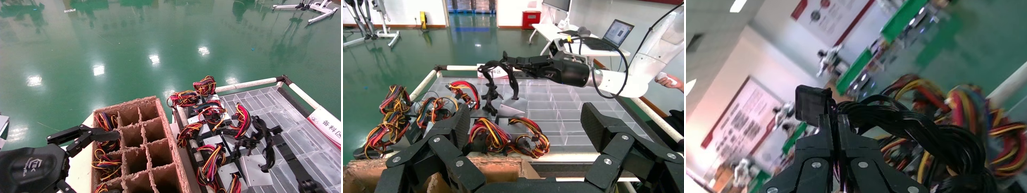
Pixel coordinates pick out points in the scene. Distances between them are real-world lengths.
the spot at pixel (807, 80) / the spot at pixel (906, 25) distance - 2.98m
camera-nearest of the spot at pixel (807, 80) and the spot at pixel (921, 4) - the spot at pixel (921, 4)
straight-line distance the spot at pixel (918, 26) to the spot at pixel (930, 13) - 0.36m
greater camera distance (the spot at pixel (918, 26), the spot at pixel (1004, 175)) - the spot at pixel (918, 26)
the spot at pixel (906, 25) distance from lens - 7.20m
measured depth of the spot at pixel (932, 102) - 0.51m
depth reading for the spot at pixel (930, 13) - 7.09m
